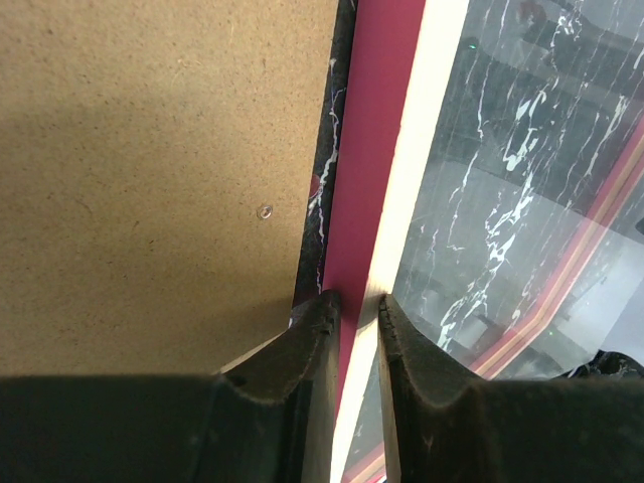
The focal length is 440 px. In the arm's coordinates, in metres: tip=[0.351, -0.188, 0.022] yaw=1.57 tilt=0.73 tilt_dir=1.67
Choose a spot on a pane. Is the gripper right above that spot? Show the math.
Pane: pixel (604, 90)
Where the gripper would land: (340, 282)
Error right in the image ≈ 0.192 m
Error up in the image ≈ 0.007 m
Image right, in the arm's axes = (cos(yaw), sin(yaw)) = (cos(1.57), sin(1.57)) = (0.001, 1.000)
Image up, in the arm's axes = (-sin(yaw), cos(yaw)) = (-1.000, 0.001)
Move = error right × image right + error up × image up = 0.192 × (0.001, 1.000) + 0.007 × (-1.000, 0.001) = (-0.007, 0.192) m
Goal = tip + move = (0.351, -0.188) + (-0.007, 0.192) = (0.344, 0.004) m
Length of the move = √((-0.007)² + 0.192²) = 0.192 m
Lined up (within 0.02 m)? 0.192 ≥ 0.02, so no
